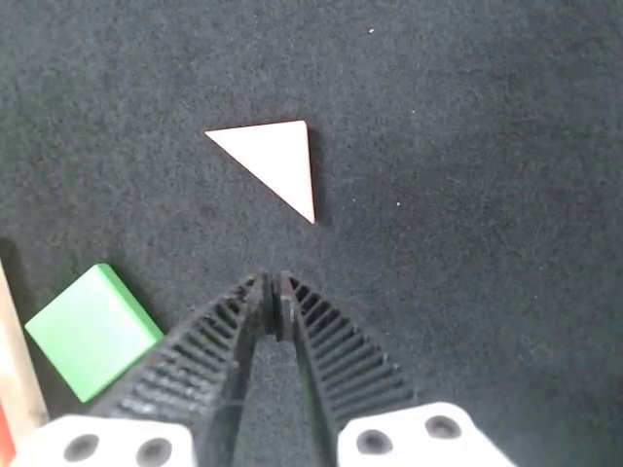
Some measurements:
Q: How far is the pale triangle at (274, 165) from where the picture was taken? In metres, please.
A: 0.162
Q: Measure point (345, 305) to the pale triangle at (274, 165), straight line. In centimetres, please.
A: 5.7
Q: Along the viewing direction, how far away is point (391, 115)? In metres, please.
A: 0.160
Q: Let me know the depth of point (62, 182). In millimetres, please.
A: 169
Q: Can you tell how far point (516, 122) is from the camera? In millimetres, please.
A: 156
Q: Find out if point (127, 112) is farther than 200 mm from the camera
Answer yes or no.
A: no
